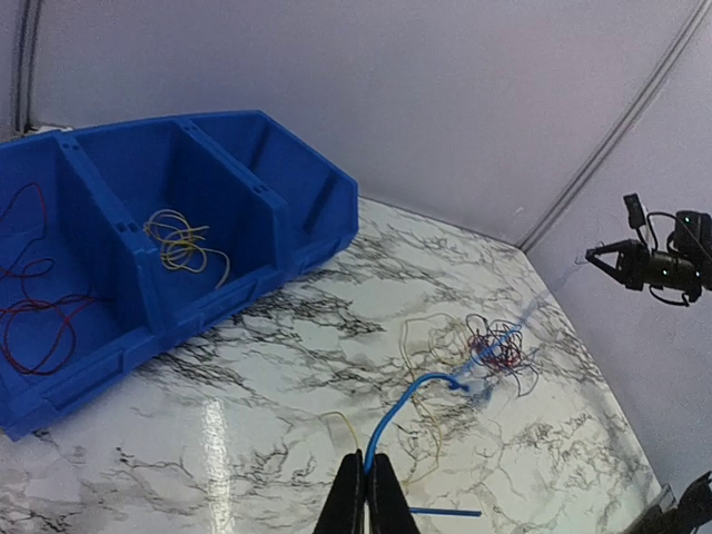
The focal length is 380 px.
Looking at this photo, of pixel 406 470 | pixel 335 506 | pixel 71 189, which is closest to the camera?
pixel 335 506

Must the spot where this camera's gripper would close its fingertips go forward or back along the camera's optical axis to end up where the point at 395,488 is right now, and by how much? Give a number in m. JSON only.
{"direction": "back", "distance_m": 0.022}

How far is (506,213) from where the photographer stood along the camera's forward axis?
892 mm

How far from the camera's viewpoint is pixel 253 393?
1.082 ft

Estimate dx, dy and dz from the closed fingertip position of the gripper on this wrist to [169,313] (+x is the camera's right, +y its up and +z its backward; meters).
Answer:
(-0.154, 0.022, -0.177)

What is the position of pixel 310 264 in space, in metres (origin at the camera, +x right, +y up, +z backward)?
(-0.063, 0.012, -0.451)

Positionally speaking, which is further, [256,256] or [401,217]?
[401,217]

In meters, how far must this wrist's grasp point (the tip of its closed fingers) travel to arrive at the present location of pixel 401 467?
0.288

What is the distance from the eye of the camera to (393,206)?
79.0cm

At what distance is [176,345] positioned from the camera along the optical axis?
323mm

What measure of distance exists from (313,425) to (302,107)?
0.493 m

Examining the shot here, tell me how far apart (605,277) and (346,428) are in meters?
0.753

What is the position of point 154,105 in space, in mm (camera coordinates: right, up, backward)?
(-339, 275, -503)

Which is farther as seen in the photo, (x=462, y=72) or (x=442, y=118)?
(x=442, y=118)

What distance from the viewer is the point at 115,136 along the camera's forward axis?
1.095 ft

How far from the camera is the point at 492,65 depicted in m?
0.590

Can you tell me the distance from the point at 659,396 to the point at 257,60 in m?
0.998

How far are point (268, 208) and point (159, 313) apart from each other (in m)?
0.150

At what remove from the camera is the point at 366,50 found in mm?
531

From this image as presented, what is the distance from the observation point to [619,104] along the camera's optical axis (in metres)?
0.705

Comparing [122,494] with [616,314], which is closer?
[122,494]

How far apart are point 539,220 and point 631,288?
0.501m

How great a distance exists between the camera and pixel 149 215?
0.413 meters

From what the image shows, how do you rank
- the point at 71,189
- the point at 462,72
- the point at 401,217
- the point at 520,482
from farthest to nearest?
the point at 401,217, the point at 462,72, the point at 520,482, the point at 71,189

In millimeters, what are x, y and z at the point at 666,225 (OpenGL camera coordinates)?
(683, 110, -649)

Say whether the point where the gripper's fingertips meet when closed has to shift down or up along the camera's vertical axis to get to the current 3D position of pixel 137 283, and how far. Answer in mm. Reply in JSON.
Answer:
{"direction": "up", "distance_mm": 47}

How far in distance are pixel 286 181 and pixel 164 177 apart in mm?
177
